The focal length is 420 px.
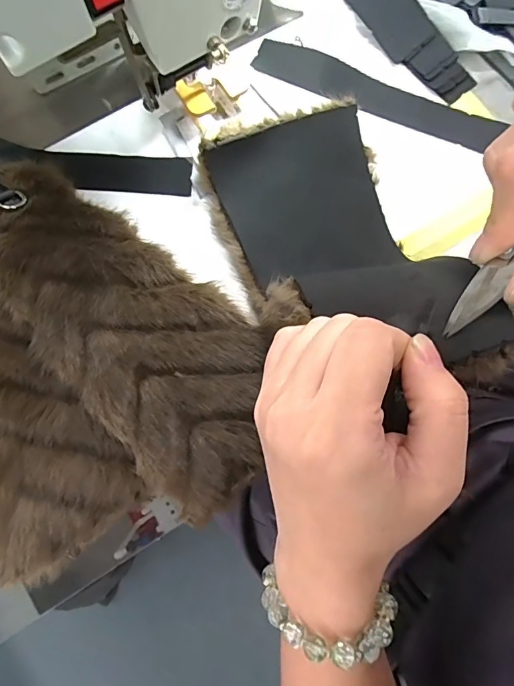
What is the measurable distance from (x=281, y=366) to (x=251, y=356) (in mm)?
100

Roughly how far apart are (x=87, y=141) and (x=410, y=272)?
263 mm

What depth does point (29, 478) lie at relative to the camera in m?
0.258

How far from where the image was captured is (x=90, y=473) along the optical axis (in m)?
0.257

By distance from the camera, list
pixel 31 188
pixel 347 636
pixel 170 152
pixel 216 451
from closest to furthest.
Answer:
pixel 347 636
pixel 216 451
pixel 31 188
pixel 170 152

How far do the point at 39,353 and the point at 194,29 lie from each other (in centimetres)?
20.3

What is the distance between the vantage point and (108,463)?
0.849 feet

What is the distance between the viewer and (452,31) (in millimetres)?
323

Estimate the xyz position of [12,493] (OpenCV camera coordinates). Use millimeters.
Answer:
(-153, 94, 258)

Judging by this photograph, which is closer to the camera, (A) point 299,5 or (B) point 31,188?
(B) point 31,188

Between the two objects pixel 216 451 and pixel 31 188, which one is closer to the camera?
pixel 216 451

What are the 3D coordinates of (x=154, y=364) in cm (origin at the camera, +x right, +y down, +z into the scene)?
(-6.6, 1.3, 26.6)

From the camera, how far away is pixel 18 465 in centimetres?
26.0

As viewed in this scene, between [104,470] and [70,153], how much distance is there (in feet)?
0.762

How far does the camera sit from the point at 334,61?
32.3cm

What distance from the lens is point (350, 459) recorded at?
0.131 meters

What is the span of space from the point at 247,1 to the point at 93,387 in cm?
23.3

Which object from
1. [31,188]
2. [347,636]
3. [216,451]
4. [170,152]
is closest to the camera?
[347,636]

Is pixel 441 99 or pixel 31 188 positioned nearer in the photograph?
pixel 31 188

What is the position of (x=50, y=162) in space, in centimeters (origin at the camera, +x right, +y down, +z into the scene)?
(-15.2, -13.2, 30.0)

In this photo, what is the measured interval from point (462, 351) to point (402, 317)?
2.6 cm

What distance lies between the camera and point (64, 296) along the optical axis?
0.258m

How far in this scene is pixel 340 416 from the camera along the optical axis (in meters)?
0.133
